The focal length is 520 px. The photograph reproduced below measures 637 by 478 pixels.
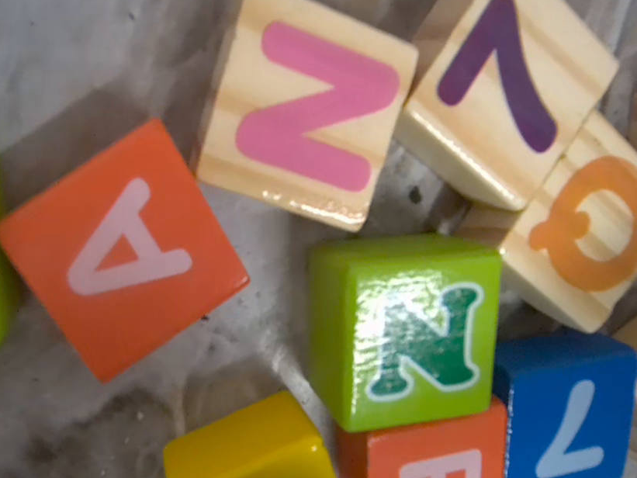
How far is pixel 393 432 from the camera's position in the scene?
10.1 cm

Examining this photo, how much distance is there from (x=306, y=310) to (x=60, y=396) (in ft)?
0.166

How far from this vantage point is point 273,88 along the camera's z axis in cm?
8.3

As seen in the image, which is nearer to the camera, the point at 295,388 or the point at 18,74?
the point at 18,74

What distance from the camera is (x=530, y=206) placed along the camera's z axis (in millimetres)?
103

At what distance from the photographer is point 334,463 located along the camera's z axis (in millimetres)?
114

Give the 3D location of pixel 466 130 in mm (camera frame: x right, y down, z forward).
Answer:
(24, -17, 95)

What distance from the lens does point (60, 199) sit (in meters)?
0.073

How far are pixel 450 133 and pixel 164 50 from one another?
5.0 centimetres

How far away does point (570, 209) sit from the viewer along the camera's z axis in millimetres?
106

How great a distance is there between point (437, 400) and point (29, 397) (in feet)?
0.247

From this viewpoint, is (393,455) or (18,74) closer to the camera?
(18,74)

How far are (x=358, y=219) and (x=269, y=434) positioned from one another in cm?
4.0

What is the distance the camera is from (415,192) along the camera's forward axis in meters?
0.110

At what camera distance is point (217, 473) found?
8.7 centimetres

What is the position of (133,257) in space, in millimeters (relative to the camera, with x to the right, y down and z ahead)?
(-29, 3, 78)

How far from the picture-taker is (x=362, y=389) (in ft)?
0.300

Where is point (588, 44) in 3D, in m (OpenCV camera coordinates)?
(0.044, -0.030, 0.101)

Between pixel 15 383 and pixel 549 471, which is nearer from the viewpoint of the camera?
pixel 15 383

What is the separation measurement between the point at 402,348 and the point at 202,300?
3.5 centimetres

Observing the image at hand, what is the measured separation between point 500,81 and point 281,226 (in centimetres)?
4.4
